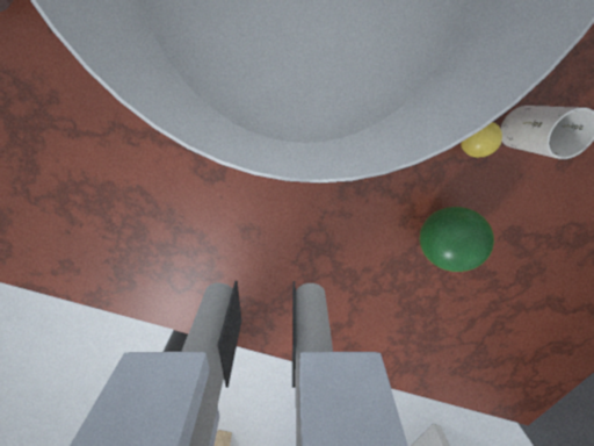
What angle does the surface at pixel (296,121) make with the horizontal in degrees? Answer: 0
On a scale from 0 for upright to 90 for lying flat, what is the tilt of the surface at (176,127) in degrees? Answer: 0
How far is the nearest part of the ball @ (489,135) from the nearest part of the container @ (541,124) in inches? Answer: 0.4
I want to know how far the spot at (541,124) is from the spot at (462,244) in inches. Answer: 3.9
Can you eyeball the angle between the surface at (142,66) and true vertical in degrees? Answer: 0
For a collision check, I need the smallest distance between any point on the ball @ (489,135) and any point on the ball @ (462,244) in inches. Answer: 1.7
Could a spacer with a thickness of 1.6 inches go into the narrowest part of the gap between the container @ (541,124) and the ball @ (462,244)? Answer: Yes
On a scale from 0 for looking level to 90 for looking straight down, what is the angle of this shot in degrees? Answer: 65
